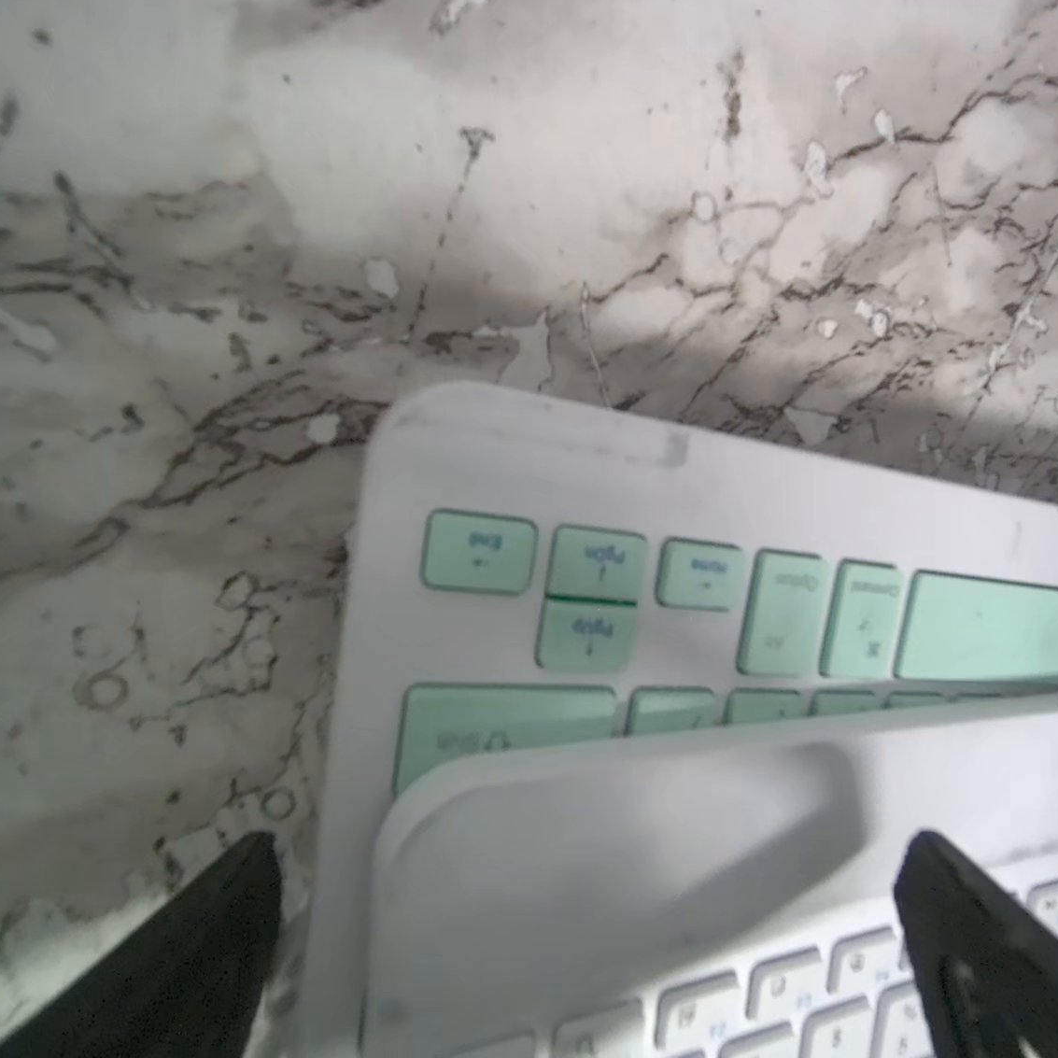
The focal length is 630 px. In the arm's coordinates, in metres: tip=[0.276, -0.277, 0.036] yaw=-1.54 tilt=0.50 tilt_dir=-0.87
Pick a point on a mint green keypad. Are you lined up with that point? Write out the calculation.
Mint green keypad: at (702, 570)
Going straight down, the gripper lands at: (528, 770)
Gap right in the image ~ 0.015 m
Gap up in the image ~ 0.043 m
Image right, in the arm's axes = (cos(yaw), sin(yaw)) = (cos(-1.54), sin(-1.54)) = (0.031, -1.000)
Image up, in the arm's axes = (-sin(yaw), cos(yaw)) = (1.000, 0.031)
Move = gap right * image right + gap up * image up = 0.015 * (0.031, -1.000) + 0.043 * (1.000, 0.031) = (0.043, -0.014) m
Goal = tip + move = (0.276, -0.277) + (0.043, -0.014) = (0.319, -0.291) m
Length of the move = sqrt(0.043**2 + (-0.014)**2) = 0.045 m
Lined up (within 0.02 m)? 0.045 >= 0.02, so no
